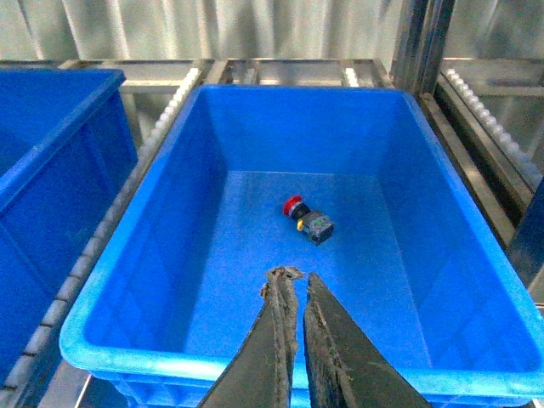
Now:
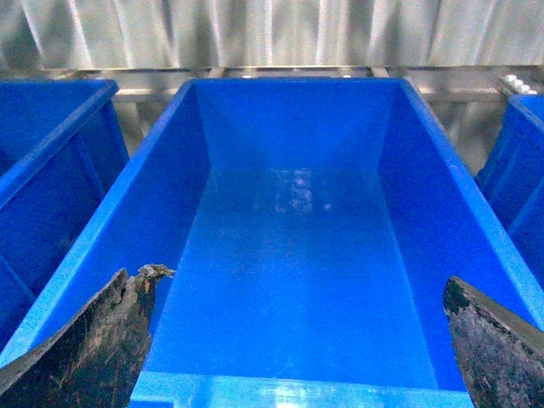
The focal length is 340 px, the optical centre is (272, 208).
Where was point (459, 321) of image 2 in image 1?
on the gripper
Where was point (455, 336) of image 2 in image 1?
on the gripper
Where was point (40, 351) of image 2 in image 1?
on the gripper
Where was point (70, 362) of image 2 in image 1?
on the gripper
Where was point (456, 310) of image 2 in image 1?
on the gripper
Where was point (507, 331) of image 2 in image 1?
on the gripper
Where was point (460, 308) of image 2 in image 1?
on the gripper
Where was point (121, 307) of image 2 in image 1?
on the gripper
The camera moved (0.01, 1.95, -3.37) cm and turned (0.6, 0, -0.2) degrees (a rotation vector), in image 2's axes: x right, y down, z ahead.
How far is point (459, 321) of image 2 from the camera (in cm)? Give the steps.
Match in image 1: it moves with the camera, so can't triangulate
Depth by eye ≈ 8.9 cm
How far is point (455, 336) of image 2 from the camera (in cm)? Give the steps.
Match in image 1: it moves with the camera, so can't triangulate
Depth by eye ≈ 9.0 cm
